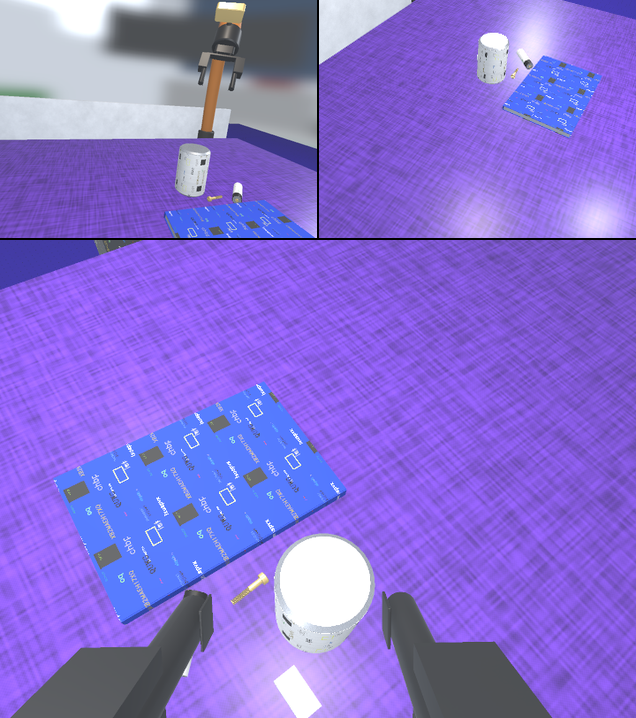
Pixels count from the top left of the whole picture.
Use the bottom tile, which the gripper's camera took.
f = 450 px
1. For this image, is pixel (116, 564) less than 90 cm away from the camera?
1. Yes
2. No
1
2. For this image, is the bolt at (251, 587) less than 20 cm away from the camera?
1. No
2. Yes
1
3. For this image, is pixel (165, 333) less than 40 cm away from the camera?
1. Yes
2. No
2
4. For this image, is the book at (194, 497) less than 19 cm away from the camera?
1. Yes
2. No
2
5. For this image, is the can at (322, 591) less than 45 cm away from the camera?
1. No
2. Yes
2
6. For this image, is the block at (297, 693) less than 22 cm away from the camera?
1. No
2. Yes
1
